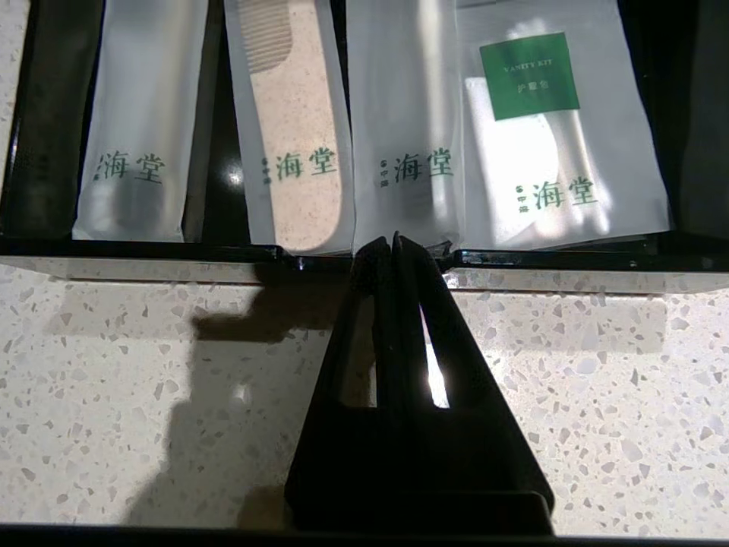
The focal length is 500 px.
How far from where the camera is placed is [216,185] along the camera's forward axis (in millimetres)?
183

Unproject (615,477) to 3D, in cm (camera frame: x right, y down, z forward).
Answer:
(8.4, 6.8, 16.6)

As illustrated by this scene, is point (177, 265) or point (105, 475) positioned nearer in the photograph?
point (177, 265)

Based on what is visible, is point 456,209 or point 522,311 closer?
point 456,209

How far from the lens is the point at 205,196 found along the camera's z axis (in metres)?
0.180

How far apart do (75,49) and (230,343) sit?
11.1 cm

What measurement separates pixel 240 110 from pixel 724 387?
0.633ft

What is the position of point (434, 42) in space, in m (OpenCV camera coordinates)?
(0.023, -0.075, 0.162)

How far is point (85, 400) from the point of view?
0.172 metres

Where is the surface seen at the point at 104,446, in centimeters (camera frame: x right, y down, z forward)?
(-9.0, 6.0, 16.9)

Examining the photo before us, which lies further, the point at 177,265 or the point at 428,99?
the point at 428,99

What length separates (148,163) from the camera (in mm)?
159

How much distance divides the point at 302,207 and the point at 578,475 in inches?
5.06

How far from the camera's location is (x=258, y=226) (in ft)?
0.545

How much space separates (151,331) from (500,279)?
0.122m

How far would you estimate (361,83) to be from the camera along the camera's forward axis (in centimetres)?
17.1

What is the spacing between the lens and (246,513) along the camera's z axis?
164 mm

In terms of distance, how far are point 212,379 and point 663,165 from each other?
168 mm

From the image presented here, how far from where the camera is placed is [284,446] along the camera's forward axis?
0.168 meters

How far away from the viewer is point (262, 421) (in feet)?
0.557

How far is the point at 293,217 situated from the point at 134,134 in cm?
5.9
